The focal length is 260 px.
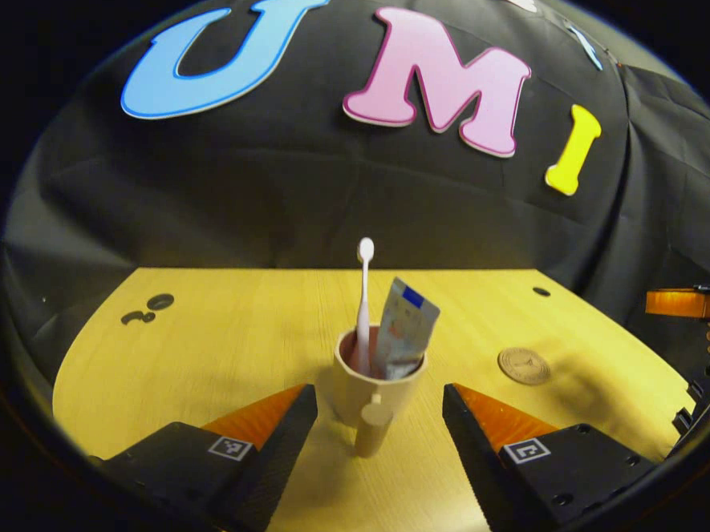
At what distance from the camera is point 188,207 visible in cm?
34.4

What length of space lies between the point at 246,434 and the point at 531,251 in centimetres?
73.3

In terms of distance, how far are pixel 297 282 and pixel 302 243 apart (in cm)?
7.9

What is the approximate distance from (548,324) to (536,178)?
359mm

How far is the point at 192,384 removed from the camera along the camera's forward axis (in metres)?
0.209

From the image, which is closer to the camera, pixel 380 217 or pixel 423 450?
pixel 423 450

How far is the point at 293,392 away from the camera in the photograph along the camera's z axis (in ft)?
0.404

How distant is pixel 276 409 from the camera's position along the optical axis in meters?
0.103

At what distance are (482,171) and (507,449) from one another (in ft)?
1.582

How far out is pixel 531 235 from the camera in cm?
53.5

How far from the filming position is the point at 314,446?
0.171 meters

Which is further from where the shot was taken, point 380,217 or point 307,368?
point 380,217

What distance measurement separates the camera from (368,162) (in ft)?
1.208

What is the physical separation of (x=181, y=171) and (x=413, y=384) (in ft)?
1.416

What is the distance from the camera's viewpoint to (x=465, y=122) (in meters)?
0.340

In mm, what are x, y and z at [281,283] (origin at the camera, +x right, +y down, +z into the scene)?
(-132, 34, 445)

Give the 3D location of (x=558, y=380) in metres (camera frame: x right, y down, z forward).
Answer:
(0.288, 0.187, 0.246)

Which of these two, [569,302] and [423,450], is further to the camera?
[569,302]

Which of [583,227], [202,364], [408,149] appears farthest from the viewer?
[583,227]

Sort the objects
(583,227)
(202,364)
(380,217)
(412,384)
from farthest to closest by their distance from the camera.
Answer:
(583,227)
(380,217)
(202,364)
(412,384)

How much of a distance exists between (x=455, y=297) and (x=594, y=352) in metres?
0.328

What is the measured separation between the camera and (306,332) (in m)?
0.330

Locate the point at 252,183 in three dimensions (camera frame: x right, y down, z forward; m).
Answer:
(-0.159, -0.142, 0.353)
